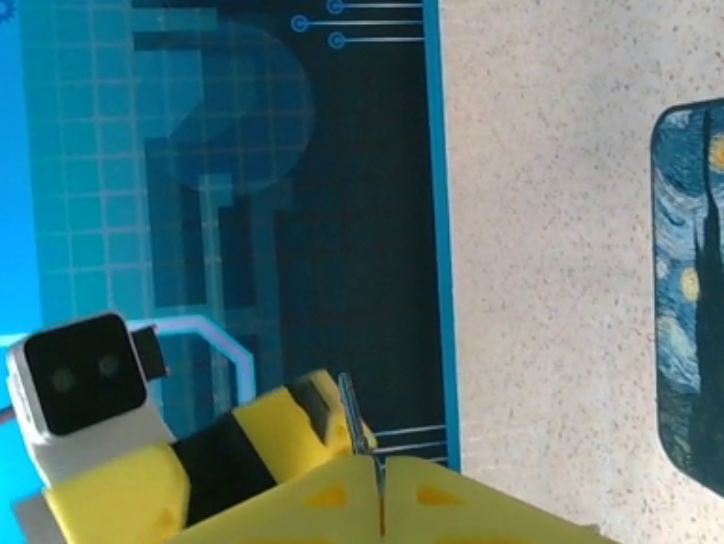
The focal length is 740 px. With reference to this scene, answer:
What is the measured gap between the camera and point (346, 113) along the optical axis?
0.78m

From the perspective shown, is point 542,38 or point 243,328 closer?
point 542,38

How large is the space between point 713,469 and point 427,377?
58.5 centimetres

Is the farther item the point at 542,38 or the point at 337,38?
the point at 337,38

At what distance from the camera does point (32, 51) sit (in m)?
0.71

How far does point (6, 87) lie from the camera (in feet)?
2.33

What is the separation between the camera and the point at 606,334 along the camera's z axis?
0.45m

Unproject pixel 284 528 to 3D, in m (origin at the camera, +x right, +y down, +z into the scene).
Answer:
(-0.008, 0.025, 0.075)

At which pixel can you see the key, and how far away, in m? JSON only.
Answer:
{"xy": [356, 422], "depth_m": 0.251}

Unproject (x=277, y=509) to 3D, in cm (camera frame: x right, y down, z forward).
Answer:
(-0.9, 2.4, 7.8)

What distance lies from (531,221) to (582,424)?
149mm

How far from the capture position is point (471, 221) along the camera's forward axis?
2.208 ft

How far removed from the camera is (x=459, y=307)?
0.72 metres

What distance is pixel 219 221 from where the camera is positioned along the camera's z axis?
0.77 meters

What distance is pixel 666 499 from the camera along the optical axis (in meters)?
0.40

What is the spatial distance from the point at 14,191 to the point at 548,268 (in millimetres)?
519
